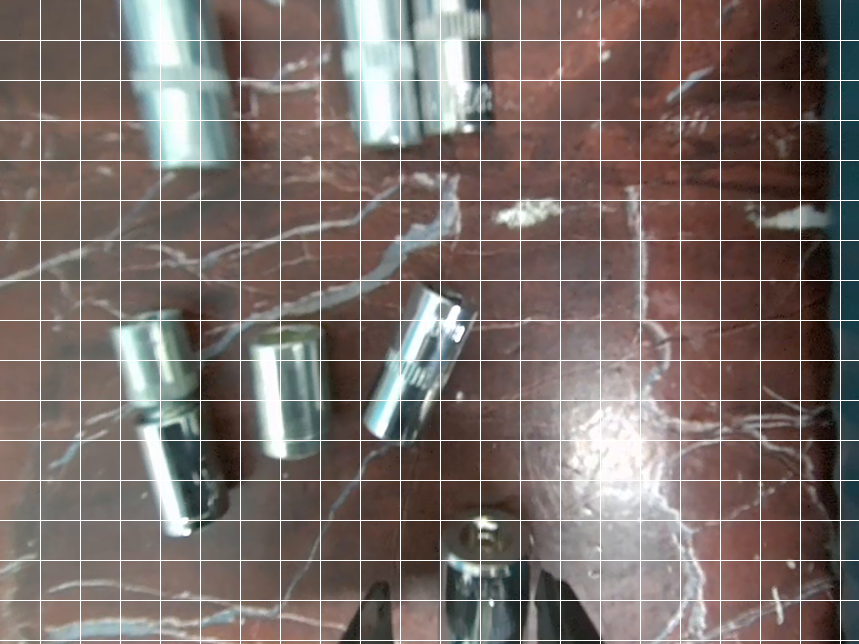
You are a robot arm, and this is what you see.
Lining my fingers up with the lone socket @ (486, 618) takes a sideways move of 0.3 centimeters to the right.
